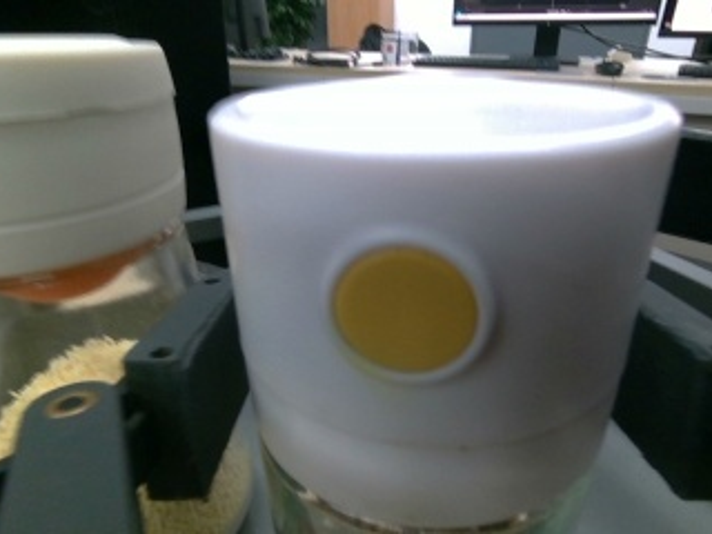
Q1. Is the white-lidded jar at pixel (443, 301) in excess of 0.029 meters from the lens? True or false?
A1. True.

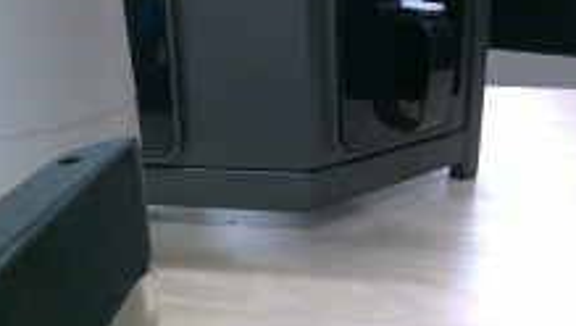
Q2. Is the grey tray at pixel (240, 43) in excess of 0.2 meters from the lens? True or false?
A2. True.

